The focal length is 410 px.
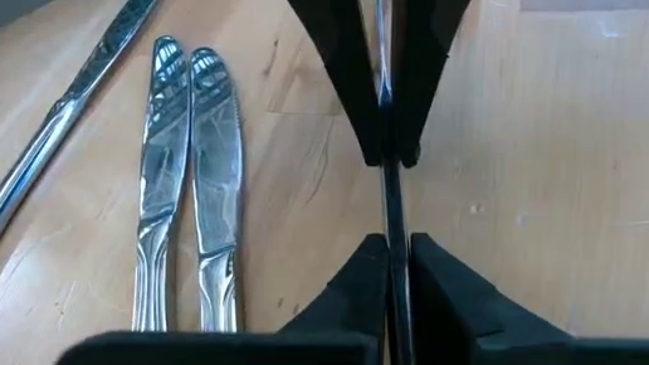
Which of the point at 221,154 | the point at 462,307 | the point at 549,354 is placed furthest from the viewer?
the point at 221,154

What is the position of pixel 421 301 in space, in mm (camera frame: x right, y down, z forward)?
(17, 21, 71)

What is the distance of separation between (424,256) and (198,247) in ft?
0.235

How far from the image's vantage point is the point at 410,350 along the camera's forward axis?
0.083 meters

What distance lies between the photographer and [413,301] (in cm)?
7.7

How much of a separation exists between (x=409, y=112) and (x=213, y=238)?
0.069 meters

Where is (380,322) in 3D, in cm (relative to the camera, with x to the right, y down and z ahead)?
(0.9, 2.3, 6.5)

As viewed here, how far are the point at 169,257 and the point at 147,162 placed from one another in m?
0.038

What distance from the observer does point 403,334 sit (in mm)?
86

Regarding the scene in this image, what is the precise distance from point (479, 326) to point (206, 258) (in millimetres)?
87

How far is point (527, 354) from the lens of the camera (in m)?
0.038

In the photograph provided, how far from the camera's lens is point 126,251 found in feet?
0.437

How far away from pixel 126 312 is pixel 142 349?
0.100 meters

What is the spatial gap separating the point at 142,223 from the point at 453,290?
0.103 meters

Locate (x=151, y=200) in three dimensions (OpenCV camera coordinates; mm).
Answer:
(-57, 6, 138)

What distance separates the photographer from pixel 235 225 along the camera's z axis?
5.02 inches

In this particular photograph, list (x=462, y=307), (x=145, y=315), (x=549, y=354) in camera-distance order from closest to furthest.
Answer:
1. (x=549, y=354)
2. (x=462, y=307)
3. (x=145, y=315)

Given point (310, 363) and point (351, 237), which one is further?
point (351, 237)

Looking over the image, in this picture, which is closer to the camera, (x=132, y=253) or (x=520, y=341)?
(x=520, y=341)

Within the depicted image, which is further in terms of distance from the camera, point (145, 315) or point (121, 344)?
point (145, 315)

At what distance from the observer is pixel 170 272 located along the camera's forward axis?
12.5 cm

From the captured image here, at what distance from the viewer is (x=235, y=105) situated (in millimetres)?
154

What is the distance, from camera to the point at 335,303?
0.221 ft
